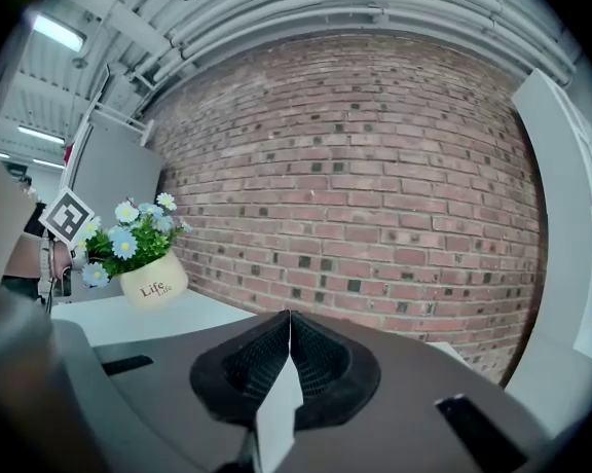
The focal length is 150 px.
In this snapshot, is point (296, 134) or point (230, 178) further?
point (230, 178)

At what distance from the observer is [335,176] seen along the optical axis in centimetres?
53.0

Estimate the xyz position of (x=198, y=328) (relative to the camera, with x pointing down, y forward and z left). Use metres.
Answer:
(0.289, 0.397, 0.303)

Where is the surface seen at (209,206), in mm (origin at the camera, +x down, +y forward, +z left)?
(-147, 685, 418)

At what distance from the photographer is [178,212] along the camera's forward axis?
0.756 meters

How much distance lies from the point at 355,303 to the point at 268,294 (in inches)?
12.59

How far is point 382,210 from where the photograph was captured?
1.580 ft

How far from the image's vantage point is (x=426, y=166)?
1.436ft

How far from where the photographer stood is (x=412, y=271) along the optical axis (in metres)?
0.442

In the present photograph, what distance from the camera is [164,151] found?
2.843ft

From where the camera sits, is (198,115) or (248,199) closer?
(248,199)

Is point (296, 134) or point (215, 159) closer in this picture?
point (296, 134)

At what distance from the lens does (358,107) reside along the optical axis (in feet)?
1.672

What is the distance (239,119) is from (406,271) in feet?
3.271

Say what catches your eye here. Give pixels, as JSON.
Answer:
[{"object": "pot", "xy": [153, 281]}]

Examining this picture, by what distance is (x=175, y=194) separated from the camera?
777 mm

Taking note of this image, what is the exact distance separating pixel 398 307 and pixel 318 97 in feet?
2.975

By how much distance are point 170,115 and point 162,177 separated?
67.4cm
